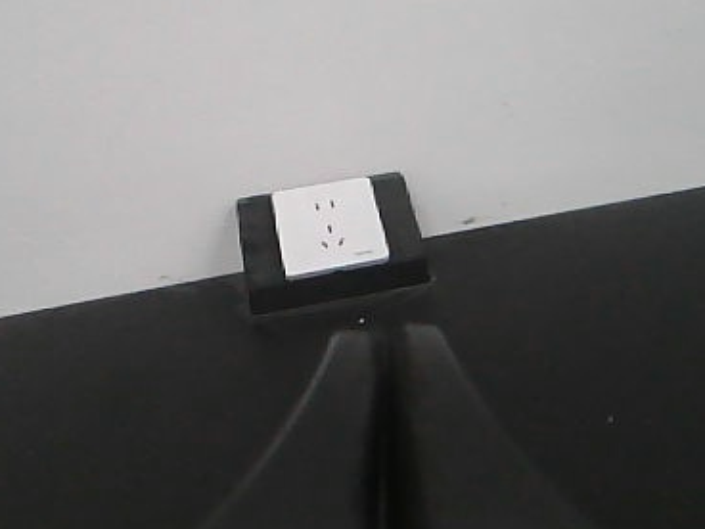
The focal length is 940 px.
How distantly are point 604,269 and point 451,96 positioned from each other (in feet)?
0.635

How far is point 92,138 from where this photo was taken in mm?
761

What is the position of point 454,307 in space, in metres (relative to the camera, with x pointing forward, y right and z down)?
(0.719, 0.078, 0.032)

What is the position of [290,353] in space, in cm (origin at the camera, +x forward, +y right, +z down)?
(68.7, -4.4, 6.3)

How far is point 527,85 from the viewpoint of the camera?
0.801m

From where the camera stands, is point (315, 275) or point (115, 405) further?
point (315, 275)

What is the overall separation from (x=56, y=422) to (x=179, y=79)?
27.7 centimetres

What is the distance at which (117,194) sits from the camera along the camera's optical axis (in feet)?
2.576

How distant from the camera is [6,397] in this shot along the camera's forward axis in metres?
0.680

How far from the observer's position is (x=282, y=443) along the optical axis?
0.089 metres

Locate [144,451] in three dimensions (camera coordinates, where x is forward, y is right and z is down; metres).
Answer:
(0.601, -0.127, 0.113)

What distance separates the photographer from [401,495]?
0.342 ft

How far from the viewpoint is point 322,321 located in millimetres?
728

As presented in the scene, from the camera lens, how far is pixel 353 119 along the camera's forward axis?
79.0cm

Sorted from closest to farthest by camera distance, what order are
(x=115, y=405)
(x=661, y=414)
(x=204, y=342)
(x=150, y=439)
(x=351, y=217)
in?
1. (x=661, y=414)
2. (x=150, y=439)
3. (x=115, y=405)
4. (x=204, y=342)
5. (x=351, y=217)

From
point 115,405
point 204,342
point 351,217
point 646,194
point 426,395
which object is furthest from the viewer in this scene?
point 646,194

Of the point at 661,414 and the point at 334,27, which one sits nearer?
the point at 661,414

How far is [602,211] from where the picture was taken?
33.18 inches

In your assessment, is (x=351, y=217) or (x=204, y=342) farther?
(x=351, y=217)

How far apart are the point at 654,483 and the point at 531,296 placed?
0.741 ft

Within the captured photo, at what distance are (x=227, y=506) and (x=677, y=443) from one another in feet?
1.659

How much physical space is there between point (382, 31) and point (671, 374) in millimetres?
352

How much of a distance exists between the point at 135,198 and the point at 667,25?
47.9cm
